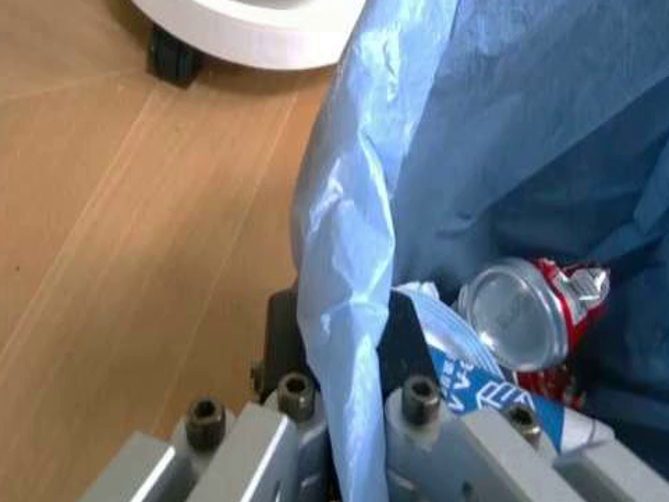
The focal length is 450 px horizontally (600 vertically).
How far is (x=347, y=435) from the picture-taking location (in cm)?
8.9

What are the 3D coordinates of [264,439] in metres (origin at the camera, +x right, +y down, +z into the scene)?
(-0.012, 0.025, 0.077)

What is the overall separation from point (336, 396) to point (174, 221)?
0.41 meters

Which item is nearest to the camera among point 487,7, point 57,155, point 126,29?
point 487,7

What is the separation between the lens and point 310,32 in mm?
458

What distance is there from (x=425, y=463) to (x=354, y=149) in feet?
0.16

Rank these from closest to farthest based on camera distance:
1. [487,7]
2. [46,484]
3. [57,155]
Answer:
[487,7], [46,484], [57,155]

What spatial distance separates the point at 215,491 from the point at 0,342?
41.8 cm

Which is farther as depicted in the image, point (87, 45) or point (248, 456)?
point (87, 45)

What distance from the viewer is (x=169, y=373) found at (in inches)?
16.01

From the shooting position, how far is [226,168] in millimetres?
493

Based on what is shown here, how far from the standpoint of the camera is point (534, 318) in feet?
0.70

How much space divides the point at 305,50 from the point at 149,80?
18.5cm

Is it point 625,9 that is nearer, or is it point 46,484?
point 625,9

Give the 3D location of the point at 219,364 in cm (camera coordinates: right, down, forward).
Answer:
(-11.0, 8.1, 42.1)

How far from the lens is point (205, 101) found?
515 millimetres

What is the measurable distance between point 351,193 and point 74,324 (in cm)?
39.6

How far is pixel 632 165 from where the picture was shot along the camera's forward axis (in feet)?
0.70

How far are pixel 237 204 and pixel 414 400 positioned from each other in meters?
0.41

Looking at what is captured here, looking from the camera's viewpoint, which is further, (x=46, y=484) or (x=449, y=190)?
(x=46, y=484)

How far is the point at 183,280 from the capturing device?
0.44 m

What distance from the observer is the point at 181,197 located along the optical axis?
46.8 cm

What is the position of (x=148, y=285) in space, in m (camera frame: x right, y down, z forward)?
(-0.183, 0.025, 0.429)
